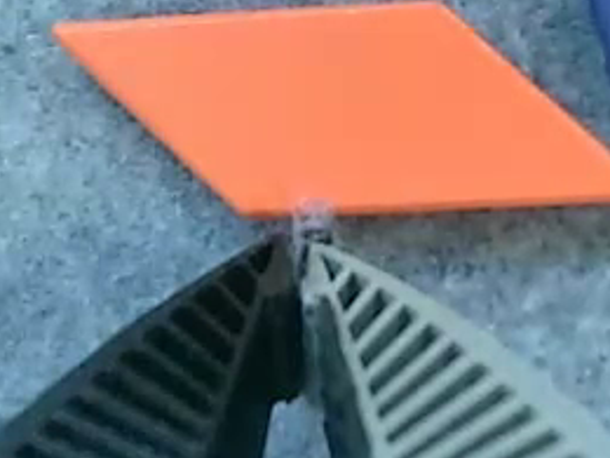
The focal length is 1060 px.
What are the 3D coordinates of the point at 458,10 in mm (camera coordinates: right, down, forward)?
(19, -27, 131)

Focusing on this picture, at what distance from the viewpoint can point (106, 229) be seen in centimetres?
13.9

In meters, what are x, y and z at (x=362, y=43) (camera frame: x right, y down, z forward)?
(0.007, -0.022, 0.124)

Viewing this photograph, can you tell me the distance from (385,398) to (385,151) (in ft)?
0.118

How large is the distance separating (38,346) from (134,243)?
0.059 feet

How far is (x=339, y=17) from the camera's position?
0.124 m

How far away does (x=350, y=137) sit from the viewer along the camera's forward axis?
12.5 centimetres

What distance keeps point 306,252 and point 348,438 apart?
0.032 meters

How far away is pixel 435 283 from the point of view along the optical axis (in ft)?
0.437

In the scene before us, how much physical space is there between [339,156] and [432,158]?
11mm

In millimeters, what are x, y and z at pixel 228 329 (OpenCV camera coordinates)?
(-8, 10, 110)

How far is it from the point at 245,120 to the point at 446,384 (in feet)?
0.144

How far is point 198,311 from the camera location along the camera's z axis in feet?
0.367

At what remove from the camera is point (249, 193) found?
5.01 inches

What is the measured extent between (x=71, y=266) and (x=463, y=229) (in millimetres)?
51

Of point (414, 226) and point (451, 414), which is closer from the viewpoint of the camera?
point (451, 414)

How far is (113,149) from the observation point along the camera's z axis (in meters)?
0.139

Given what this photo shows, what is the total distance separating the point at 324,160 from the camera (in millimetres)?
126

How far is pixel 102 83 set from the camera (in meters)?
0.130

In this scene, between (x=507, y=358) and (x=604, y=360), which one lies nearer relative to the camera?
(x=507, y=358)
